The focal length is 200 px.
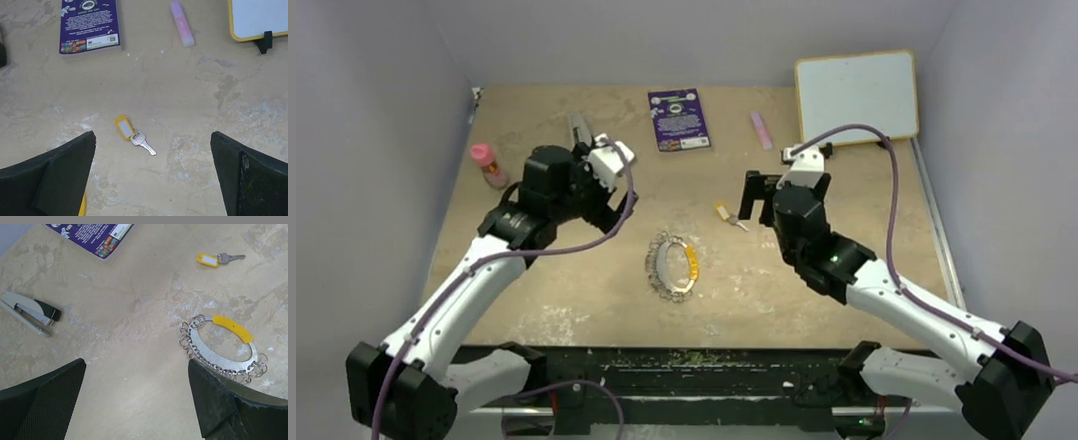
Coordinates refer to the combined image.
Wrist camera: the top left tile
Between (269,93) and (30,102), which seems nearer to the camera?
(269,93)

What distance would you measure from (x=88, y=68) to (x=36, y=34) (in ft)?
0.60

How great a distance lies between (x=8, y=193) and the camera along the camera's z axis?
0.06 metres

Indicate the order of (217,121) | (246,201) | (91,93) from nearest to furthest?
1. (246,201)
2. (217,121)
3. (91,93)

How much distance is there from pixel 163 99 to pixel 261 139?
18.1cm

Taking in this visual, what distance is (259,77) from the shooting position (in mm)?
367

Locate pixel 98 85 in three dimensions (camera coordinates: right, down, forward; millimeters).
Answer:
(-92, -46, 412)

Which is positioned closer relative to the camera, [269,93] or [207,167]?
[207,167]

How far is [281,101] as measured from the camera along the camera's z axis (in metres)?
0.34

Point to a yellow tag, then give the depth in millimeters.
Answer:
(124, 126), 362 millimeters

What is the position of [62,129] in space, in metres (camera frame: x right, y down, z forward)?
(-0.156, 0.041, 0.385)

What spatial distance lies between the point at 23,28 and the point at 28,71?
0.444 ft

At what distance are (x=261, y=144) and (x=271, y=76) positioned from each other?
0.14 m

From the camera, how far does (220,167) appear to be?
12.3cm

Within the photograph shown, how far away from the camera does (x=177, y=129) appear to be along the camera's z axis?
35.2 centimetres

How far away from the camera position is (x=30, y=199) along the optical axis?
75 millimetres

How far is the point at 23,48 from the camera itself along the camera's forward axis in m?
0.48

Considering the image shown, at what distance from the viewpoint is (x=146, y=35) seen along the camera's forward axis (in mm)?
444
